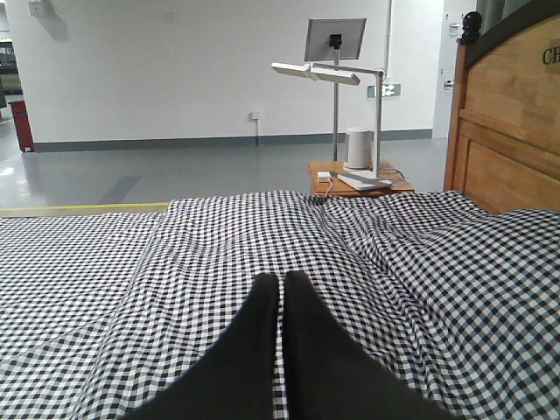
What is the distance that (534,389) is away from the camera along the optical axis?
0.601 metres

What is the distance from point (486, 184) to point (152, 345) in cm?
106.8

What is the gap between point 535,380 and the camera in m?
0.605

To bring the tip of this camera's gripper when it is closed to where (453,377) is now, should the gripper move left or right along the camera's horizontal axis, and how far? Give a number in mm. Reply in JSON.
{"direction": "right", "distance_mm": 275}

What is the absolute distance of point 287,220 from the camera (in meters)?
1.198

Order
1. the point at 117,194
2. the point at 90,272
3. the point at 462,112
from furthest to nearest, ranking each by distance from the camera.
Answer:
the point at 117,194 > the point at 462,112 > the point at 90,272

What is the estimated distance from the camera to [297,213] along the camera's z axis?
4.098ft

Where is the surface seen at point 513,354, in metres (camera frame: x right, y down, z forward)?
(0.348, 0.238, 0.656)

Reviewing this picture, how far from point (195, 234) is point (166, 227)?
4.56 inches

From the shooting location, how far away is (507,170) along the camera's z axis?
3.844 ft

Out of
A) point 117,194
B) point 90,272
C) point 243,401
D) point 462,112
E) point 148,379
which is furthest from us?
point 117,194

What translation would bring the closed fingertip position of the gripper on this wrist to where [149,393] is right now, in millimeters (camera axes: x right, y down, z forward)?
(-188, 250, 500)

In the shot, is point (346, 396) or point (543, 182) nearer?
point (346, 396)

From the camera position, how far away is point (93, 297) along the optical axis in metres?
1.024

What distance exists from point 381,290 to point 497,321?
0.873 ft

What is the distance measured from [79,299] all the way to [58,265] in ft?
0.724

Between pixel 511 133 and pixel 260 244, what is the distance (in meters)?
0.687

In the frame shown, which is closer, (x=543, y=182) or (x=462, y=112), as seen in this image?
(x=543, y=182)

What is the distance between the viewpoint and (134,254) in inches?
48.29

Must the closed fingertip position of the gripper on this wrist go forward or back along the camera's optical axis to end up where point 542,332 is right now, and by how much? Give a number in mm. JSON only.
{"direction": "forward", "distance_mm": 505}

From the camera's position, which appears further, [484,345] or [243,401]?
[484,345]

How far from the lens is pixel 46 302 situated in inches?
39.88

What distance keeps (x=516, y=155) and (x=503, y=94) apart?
159 millimetres

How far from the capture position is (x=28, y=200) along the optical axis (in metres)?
3.167

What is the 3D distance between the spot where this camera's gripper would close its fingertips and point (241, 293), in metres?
0.768

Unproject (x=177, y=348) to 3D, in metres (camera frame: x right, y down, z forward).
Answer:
(-0.171, 0.250, 0.715)

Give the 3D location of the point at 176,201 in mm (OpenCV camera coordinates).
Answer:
(-353, 18, 1459)
